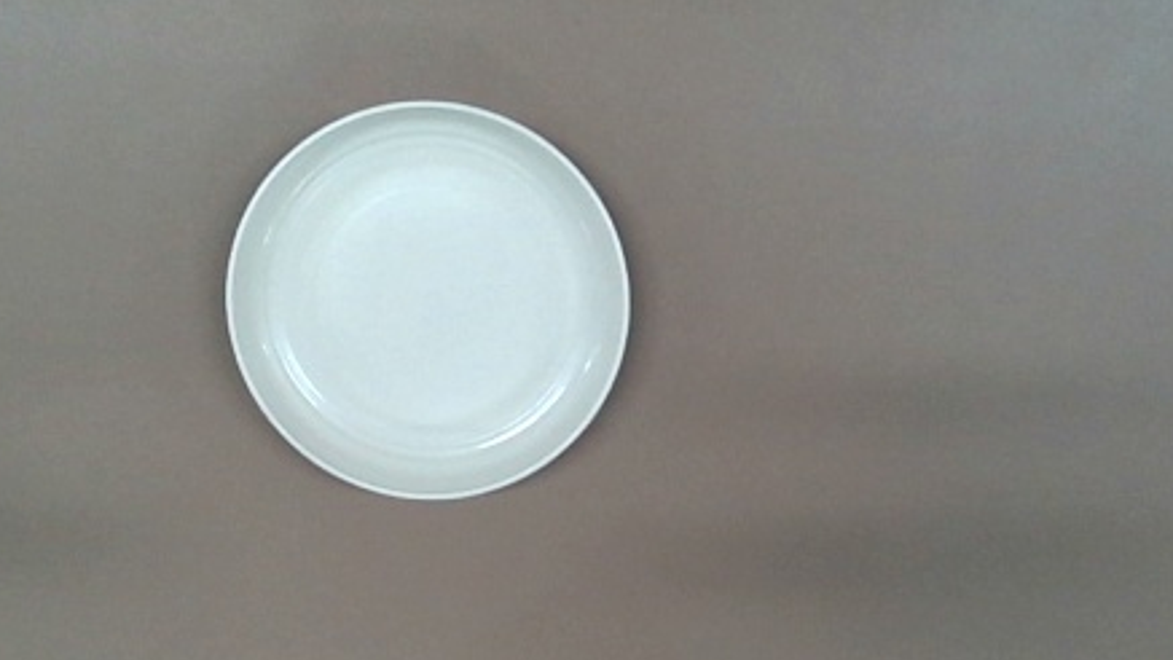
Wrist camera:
The estimated width of the beige plate near (428,301) is 201 millimeters.
The range from the camera to the beige plate near (428,301) is 533 millimeters.
